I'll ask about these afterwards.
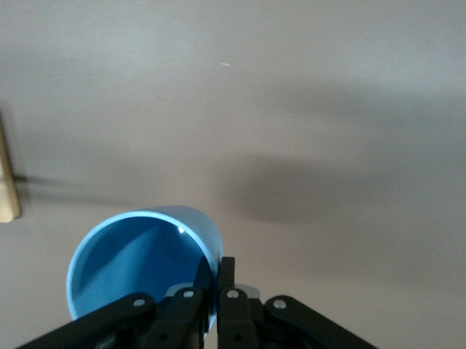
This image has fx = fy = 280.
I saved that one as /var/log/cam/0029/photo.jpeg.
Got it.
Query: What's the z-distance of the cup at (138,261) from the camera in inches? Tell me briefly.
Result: Approximately 7.9 inches.
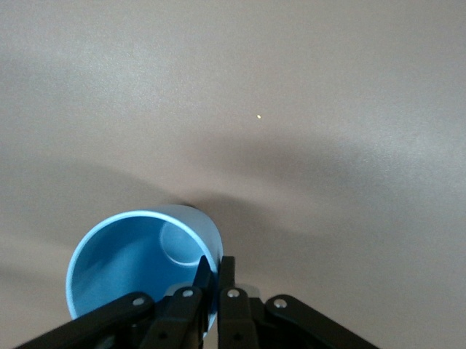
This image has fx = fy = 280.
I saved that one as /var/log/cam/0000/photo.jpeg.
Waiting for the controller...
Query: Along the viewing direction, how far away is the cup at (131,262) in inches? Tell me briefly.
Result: Estimated at 7.5 inches.
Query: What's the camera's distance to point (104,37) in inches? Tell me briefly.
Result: Point (104,37) sits about 8.4 inches away.
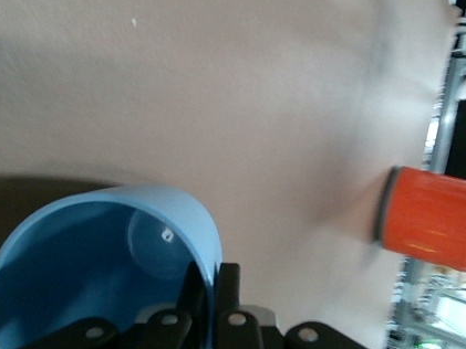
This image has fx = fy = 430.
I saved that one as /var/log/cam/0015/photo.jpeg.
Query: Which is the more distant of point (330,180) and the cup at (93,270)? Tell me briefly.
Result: Point (330,180) lies farther out.
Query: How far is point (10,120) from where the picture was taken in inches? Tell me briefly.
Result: Around 7.0 inches.
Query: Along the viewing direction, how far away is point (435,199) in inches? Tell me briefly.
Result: Depth: 31.9 inches.
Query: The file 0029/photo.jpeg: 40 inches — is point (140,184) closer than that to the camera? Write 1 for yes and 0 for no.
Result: 1
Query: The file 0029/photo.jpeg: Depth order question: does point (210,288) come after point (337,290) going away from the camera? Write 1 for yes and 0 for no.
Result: 0
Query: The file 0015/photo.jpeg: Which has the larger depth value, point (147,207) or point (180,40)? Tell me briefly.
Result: Looks like point (180,40).
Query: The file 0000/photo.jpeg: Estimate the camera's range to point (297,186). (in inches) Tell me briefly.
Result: Maybe 9.5 inches.
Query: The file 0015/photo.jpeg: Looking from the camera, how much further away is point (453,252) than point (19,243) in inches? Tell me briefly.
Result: 25.6 inches, approximately.
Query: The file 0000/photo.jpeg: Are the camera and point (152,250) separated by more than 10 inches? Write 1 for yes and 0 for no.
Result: 0
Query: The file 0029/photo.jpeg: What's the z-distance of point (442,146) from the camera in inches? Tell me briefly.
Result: 13.2 inches or so.
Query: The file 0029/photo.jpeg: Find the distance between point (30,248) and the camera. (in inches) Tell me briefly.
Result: I'd estimate 16.1 inches.
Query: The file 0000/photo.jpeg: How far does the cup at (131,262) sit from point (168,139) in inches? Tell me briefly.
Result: It's about 3.9 inches.
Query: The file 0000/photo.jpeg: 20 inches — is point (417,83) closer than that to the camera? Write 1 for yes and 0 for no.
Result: 1
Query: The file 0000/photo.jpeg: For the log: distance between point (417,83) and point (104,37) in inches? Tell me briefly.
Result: Estimated: 9.9 inches.
